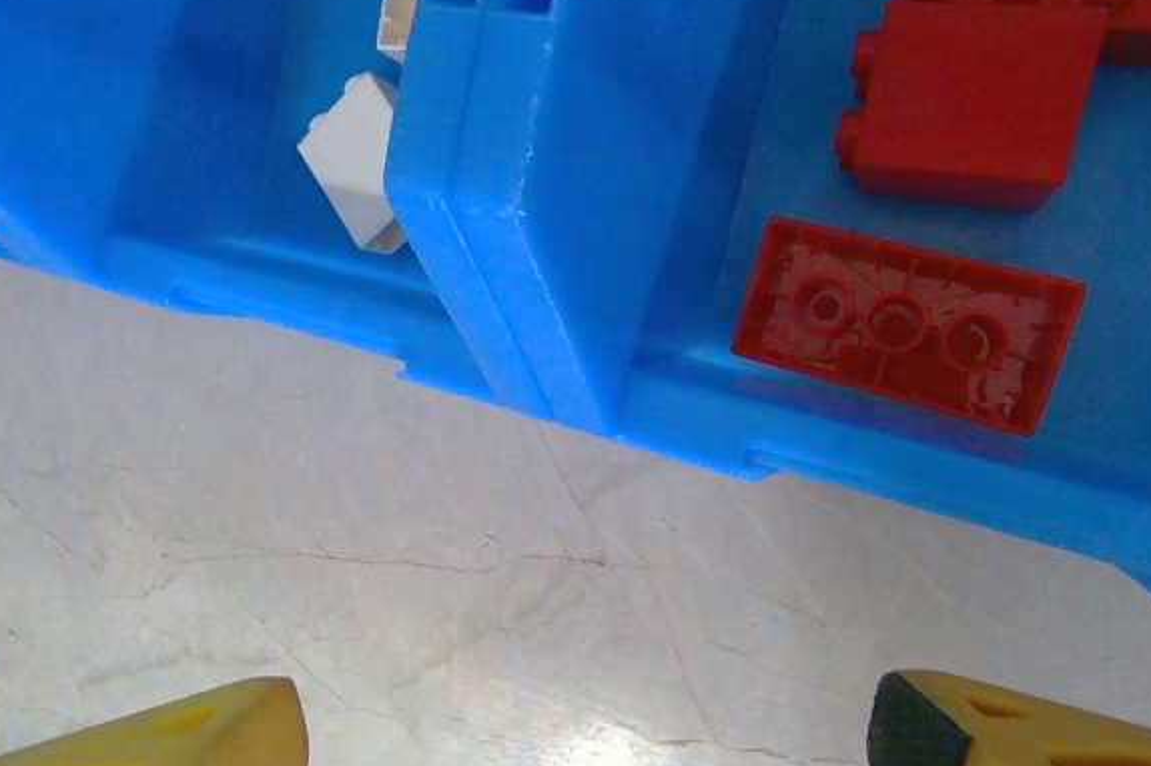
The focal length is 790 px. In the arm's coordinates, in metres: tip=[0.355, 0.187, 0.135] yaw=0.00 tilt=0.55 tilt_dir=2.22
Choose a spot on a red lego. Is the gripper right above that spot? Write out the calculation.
Red lego: pixel (961, 337)
Spot straight below the gripper: (750, 542)
Gap right in the image ≈ 0.048 m
Gap up in the image ≈ 0.049 m
Image right, in the arm's axes = (cos(yaw), sin(yaw)) = (cos(0.00), sin(0.00)) = (1.000, 0.000)
Image up, in the arm's axes = (-sin(yaw), cos(yaw)) = (0.000, 1.000)
Move = gap right × image right + gap up × image up = 0.048 × (1.000, 0.000) + 0.049 × (0.000, 1.000) = (0.048, 0.049) m
Target = tip + move = (0.355, 0.187) + (0.048, 0.049) = (0.403, 0.236) m
Length of the move = √(0.048² + 0.049²) = 0.069 m
Lined up (within 0.02 m)? 0.069 ≥ 0.02, so no
